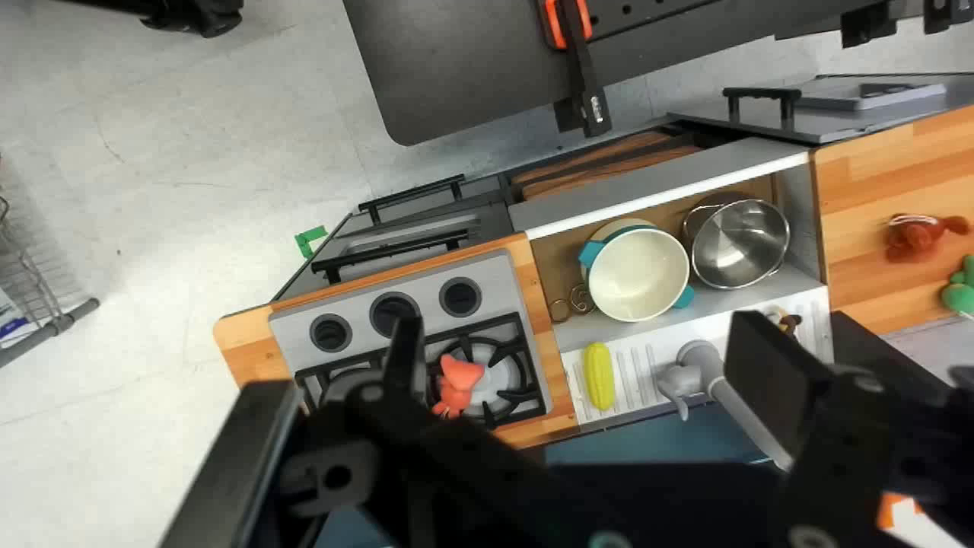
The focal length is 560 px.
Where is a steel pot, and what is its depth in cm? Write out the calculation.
Location: (735, 225)
Edges: (688, 252), (787, 223)
Apparent span = √((787 - 688)² + (252 - 223)²) = 103 px
Real span ≈ 12.3 cm
Distance = focal length · real span / apparent span = 560 · 12.3 / 103 = 66.9 cm
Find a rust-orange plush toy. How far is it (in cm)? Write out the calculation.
Location: (918, 230)
Edges: (927, 259), (929, 216)
Apparent span = √((929 - 927)² + (259 - 216)²) = 43 px
Real span ≈ 5.1 cm
Distance = focal length · real span / apparent span = 560 · 5.1 / 43 = 66.4 cm
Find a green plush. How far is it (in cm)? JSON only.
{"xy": [952, 295], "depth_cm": 65.7}
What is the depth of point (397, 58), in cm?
45.1
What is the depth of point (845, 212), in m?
0.631
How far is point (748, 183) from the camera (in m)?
0.709
